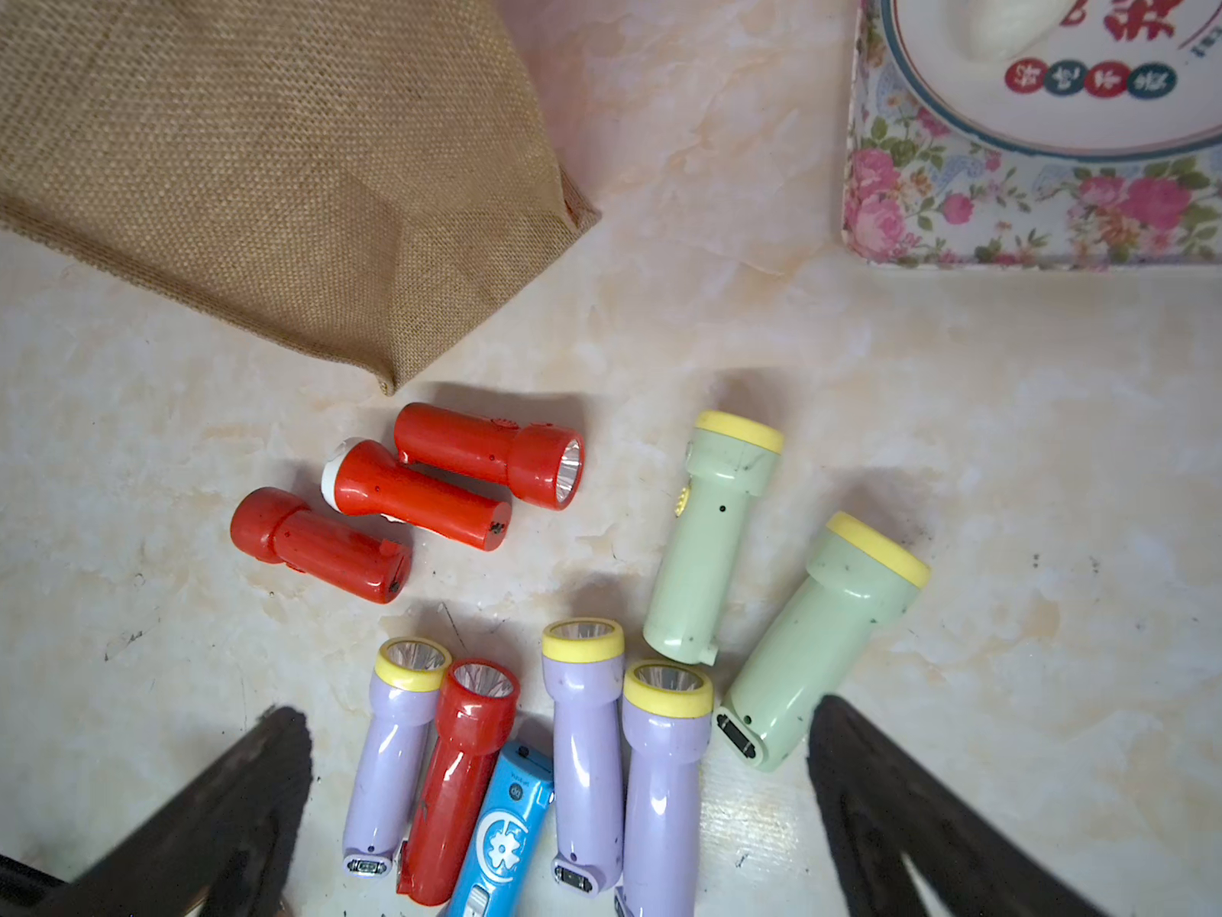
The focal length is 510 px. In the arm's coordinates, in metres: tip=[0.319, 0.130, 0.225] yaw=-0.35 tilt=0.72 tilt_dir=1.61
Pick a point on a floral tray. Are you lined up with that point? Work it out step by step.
Floral tray: pixel (1033, 214)
Spot straight below the gripper: (673, 614)
Gap right in the picture ≈ 0.189 m
Gap up in the picture ≈ 0.190 m
Picture right, in the arm's axes = (cos(yaw), sin(yaw)) = (cos(-0.35), sin(-0.35)) = (0.939, -0.343)
Picture up, in the arm's axes = (-sin(yaw), cos(yaw)) = (0.343, 0.939)
Move = gap right × picture right + gap up × picture up = 0.189 × (0.939, -0.343) + 0.190 × (0.343, 0.939) = (0.243, 0.114) m
New position = tip + move = (0.319, 0.130) + (0.243, 0.114) = (0.562, 0.244) m
Length of the move = √(0.243² + 0.114²) = 0.268 m
Lined up (within 0.02 m)? 0.268 ≥ 0.02, so no
